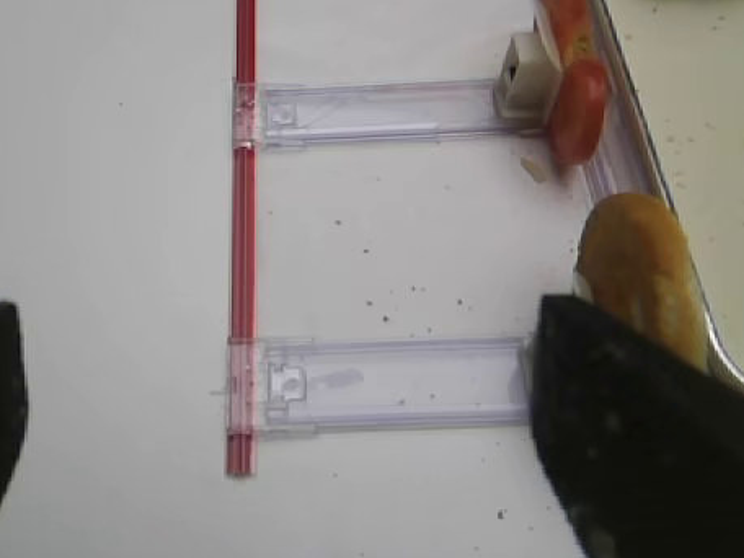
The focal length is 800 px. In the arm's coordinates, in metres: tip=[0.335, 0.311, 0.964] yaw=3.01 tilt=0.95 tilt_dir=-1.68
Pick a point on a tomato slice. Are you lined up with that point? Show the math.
Tomato slice: at (578, 113)
Going straight down, the gripper lands at: (291, 556)
Gap right in the picture ≈ 0.127 m
Gap up in the picture ≈ 0.162 m
Picture right, in the arm's axes = (cos(yaw), sin(yaw)) = (cos(3.01), sin(3.01)) = (-0.991, 0.131)
Picture up, in the arm's axes = (-sin(yaw), cos(yaw)) = (-0.131, -0.991)
Move = gap right · picture right + gap up · picture up = 0.127 · (-0.991, 0.131) + 0.162 · (-0.131, -0.991) = (-0.147, -0.144) m
Goal = tip + move = (0.335, 0.311) + (-0.147, -0.144) = (0.188, 0.167) m
Distance to move = √((-0.147)² + (-0.144)²) = 0.206 m
Lined up (within 0.02 m)? 0.206 ≥ 0.02, so no
